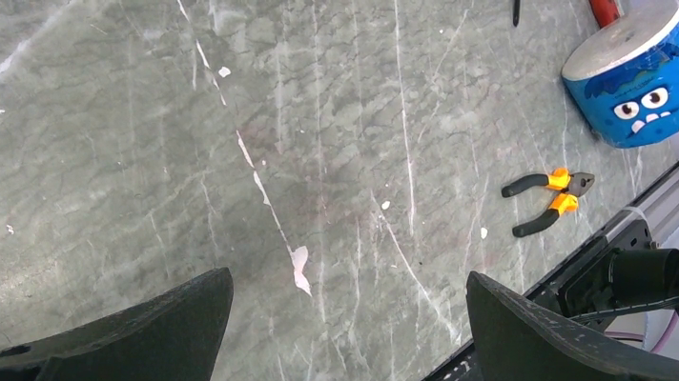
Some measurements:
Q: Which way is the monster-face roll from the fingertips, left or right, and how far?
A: right by 263 millimetres
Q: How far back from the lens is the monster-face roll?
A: 384 millimetres
